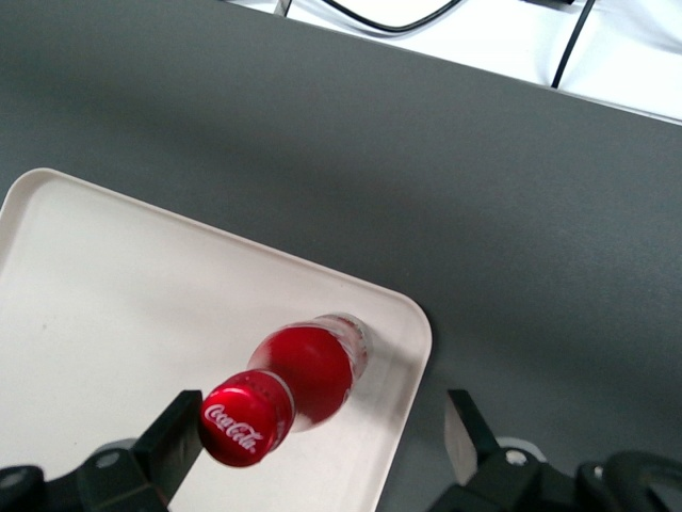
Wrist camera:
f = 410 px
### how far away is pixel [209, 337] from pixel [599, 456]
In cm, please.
My estimate is 29.5 cm.

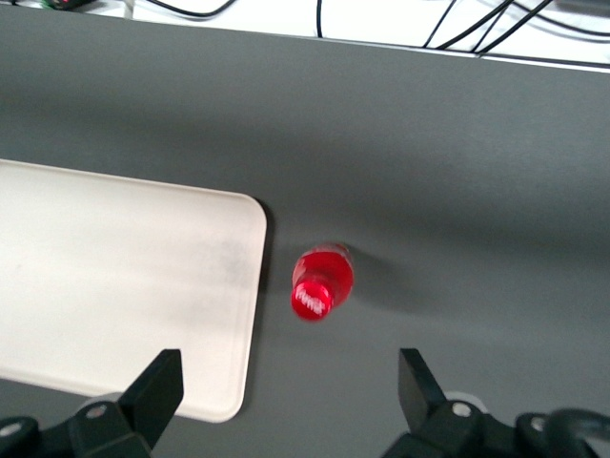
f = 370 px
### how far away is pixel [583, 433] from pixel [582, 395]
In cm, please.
My estimate is 37.5 cm.

